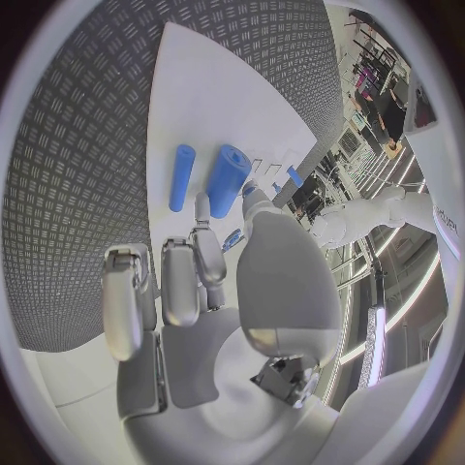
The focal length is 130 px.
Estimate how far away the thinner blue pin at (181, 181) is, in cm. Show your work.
Actual size ≈ 5.0 cm
Opposite edges: (176, 212), (187, 146)
Size in pixels = √((187 − 176)² + (212 − 146)²) = 67 px
Depth = focal length × actual size ÷ size in pixels = 130 × 5.0 ÷ 67 = 9.7 cm
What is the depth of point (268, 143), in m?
0.16
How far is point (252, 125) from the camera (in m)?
0.12
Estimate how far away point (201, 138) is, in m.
0.10
